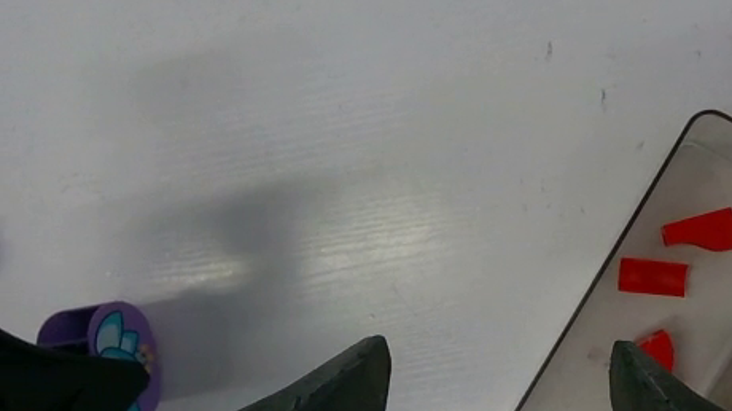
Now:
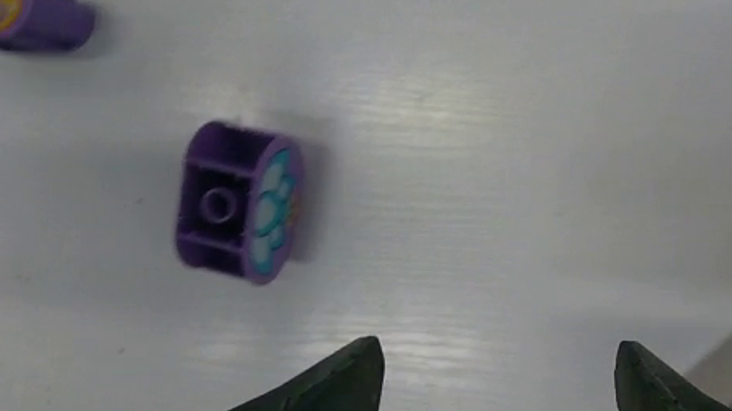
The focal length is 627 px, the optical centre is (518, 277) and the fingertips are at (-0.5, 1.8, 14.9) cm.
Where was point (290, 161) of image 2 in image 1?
[126, 320]
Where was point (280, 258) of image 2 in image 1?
[150, 403]
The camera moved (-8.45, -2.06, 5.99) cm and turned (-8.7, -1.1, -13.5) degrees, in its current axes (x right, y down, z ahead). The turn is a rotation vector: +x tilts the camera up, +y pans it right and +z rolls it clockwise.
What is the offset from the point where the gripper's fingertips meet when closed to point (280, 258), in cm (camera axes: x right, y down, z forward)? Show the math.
In image 1: (150, 403)
Lens distortion: small
Without the rotation = (150, 403) rotated by (8.7, 1.1, 13.5) degrees = (161, 221)
Parallax in x = 161 − 280 = -119 px
Pixels from centre = 161 − 518 = -357 px
Depth = (focal length × move right − pixels from centre × move ahead) ÷ parallax = (627 × (-8.45) − (-357) × 5.99) ÷ (-119) = (-5298.15 − (-2138.43)) ÷ (-119) = -3159.72 ÷ (-119) = 26.6 cm
Right of the camera = (x − centre x) × depth ÷ focal length = (280 − 518) × 26.6 ÷ 627 = -10.1 cm
Down from the camera = (y − centre y) × depth ÷ focal length = (258 − 277) × 26.6 ÷ 627 = -0.8 cm
From the fingertips = (right, down, depth) − fingertips = (-10.1, -0.8, 26.6) − (-0.5, 1.8, 14.9) = (-9.6, -2.6, 11.7) cm
Between the fingers? no
